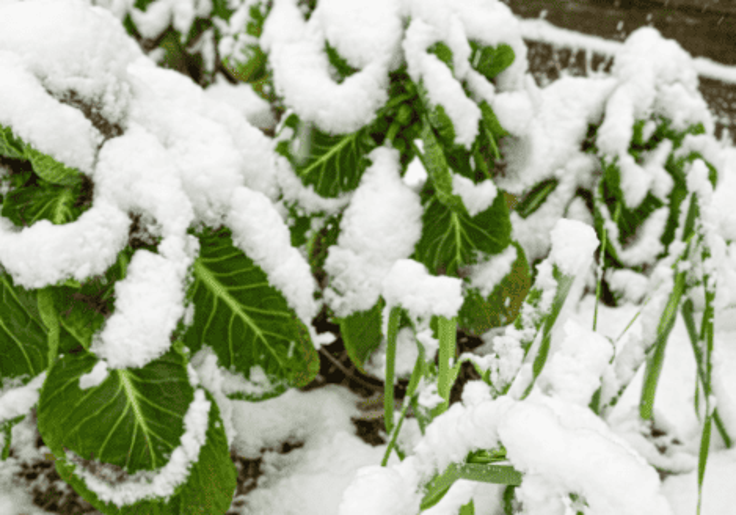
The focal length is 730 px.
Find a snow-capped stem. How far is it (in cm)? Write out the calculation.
Position in the image: (659, 347)
Endpoints: (641, 416), (686, 252)
Size in the image = sqrt((686 - 641)^2 + (416 - 252)^2) = 170 px
Real size ≈ 20.6 cm
Distance from the camera = focal length * real size / size in the image = 730 * 20.6 / 170 = 88.5 cm
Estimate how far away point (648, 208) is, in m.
1.22
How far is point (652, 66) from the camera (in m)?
1.23
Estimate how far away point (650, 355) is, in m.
0.90
